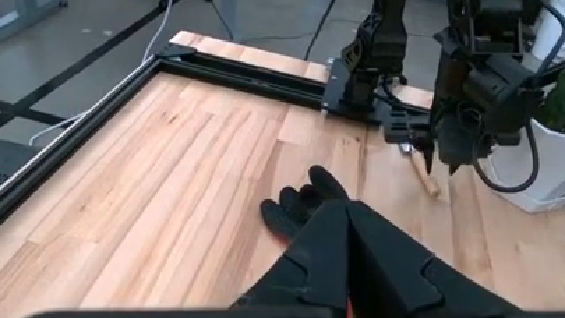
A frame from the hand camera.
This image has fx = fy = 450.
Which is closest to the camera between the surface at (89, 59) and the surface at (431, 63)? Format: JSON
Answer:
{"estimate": "surface at (89, 59)"}
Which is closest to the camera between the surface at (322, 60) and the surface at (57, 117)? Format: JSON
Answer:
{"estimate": "surface at (57, 117)"}
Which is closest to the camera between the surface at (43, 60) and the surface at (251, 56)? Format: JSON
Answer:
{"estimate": "surface at (251, 56)"}
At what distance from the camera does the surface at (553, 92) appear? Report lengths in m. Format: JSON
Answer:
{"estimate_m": 0.61}
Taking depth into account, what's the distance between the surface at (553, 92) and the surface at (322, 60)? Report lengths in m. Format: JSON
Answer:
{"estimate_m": 2.38}
